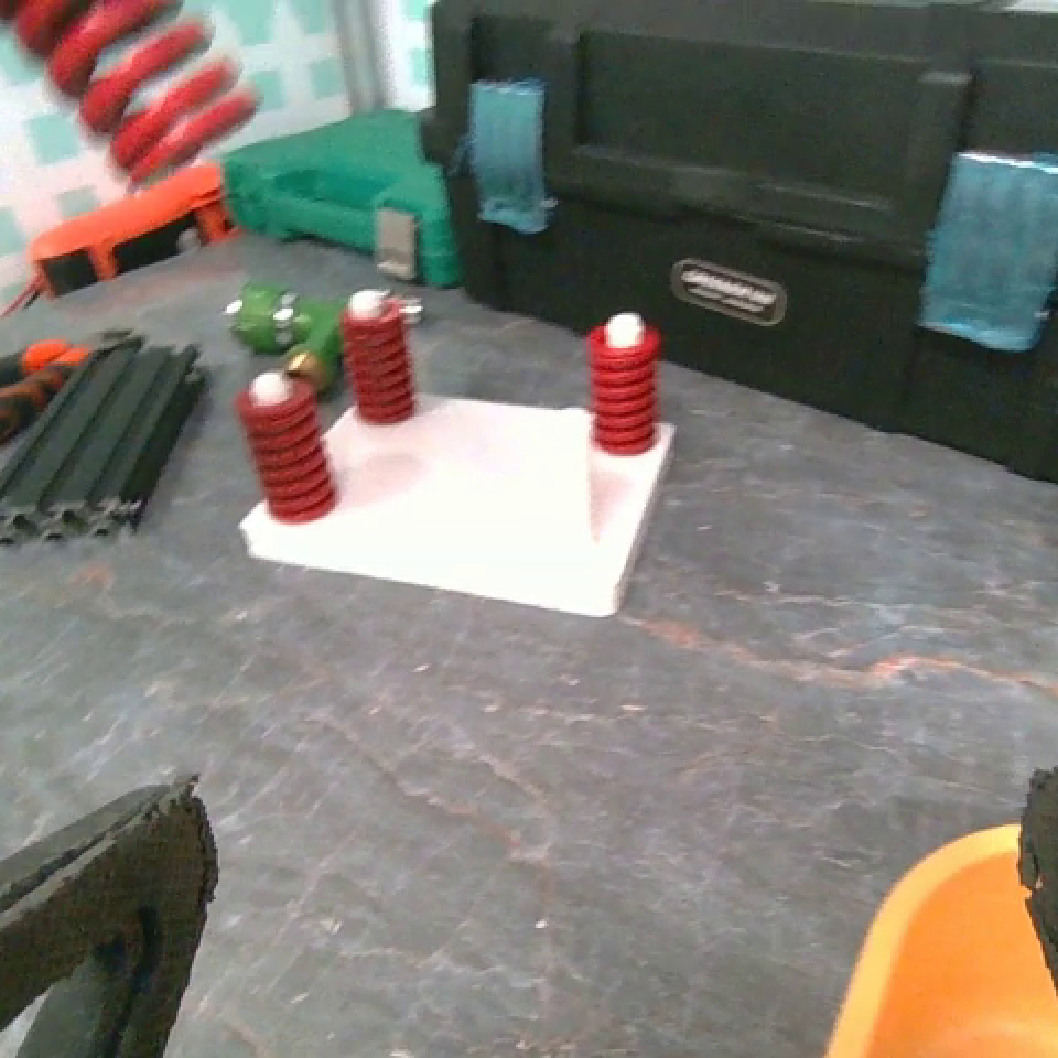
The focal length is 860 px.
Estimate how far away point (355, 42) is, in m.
0.706
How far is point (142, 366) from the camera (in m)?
0.440
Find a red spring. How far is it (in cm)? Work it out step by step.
Position in the image: (278, 417)
Endpoints: (266, 375), (315, 519)
Span in the image = sqrt((315 - 266)^2 + (519 - 375)^2) = 152 px
Actual span ≈ 6.0 cm
Distance from the camera = focal length * actual span / span in the image = 860 * 6.0 / 152 = 33.9 cm
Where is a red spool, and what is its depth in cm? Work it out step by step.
Position in the image: (622, 373)
Endpoints: (594, 390), (655, 390)
Span in the image = 655 - 594 = 61 px
Actual span ≈ 2.6 cm
Distance from the camera = focal length * actual span / span in the image = 860 * 2.6 / 61 = 36.7 cm
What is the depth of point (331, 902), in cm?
23.4
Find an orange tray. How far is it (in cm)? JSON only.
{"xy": [951, 981], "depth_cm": 18.8}
